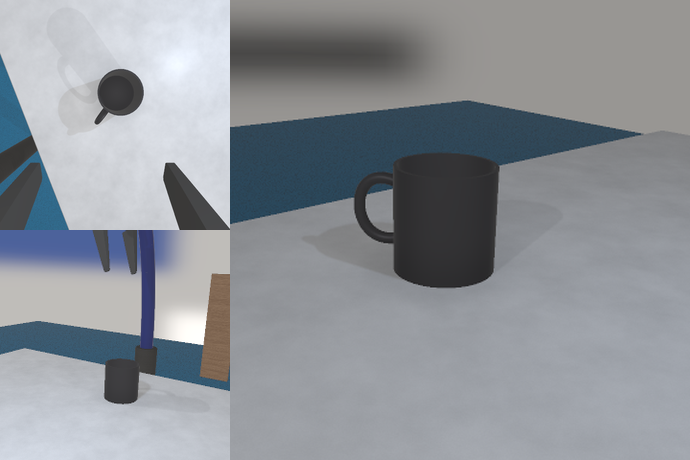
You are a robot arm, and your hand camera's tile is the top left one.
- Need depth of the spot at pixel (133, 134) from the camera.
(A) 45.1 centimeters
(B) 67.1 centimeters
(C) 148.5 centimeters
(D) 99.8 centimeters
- A
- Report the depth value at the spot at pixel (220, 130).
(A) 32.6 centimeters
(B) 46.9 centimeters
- B
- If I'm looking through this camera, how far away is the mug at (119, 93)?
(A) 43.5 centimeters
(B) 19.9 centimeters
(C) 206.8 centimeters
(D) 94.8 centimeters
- A
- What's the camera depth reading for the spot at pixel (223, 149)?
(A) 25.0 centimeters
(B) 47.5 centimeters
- B
